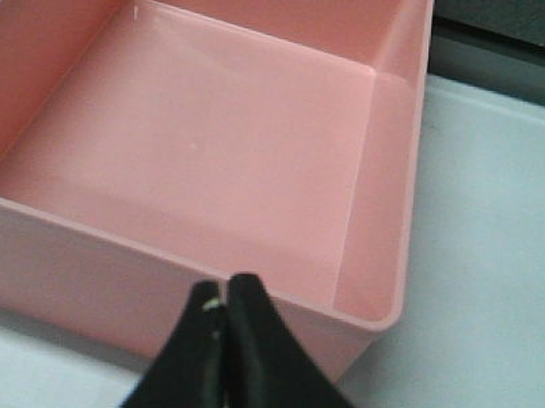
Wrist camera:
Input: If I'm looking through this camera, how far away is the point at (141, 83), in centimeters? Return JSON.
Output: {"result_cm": 47.1}
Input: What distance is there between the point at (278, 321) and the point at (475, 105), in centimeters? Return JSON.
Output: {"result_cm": 48.3}
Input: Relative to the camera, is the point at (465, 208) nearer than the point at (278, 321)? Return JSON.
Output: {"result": false}
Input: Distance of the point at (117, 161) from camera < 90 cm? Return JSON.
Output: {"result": true}
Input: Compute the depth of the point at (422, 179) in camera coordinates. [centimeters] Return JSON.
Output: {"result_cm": 47.6}
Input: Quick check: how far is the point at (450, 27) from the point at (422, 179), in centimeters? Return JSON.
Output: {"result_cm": 14.7}
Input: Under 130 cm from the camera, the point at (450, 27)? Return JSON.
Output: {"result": true}
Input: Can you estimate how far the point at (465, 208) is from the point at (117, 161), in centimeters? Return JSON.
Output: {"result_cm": 23.5}
